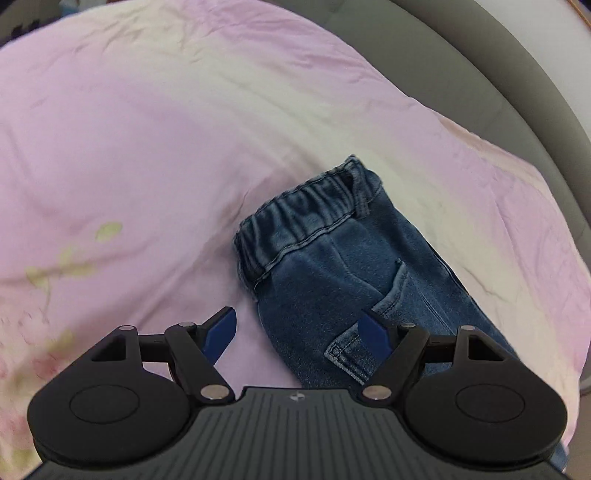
checking depth order, the pink bedcover at pixel x=148, y=148 or point x=501, y=307 nearer the camera?
the pink bedcover at pixel x=148, y=148

Which is nearest the camera out of point x=267, y=182 and point x=161, y=299?
point x=161, y=299

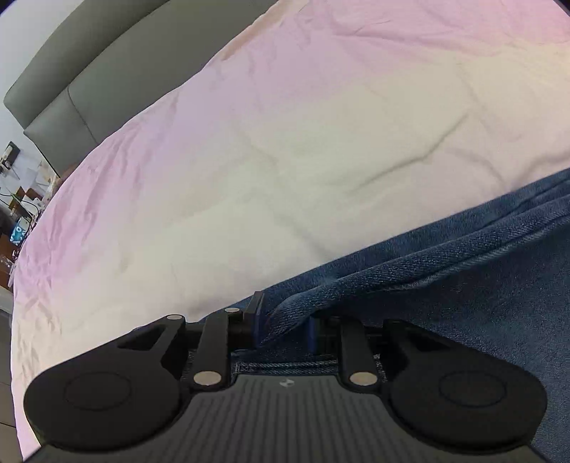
checking depth order, the grey headboard at pixel x=89, y=71 or point x=328, y=33 nearer the camera?
point x=328, y=33

Which is nearest the camera out of point x=381, y=28 and point x=246, y=37?
point x=381, y=28

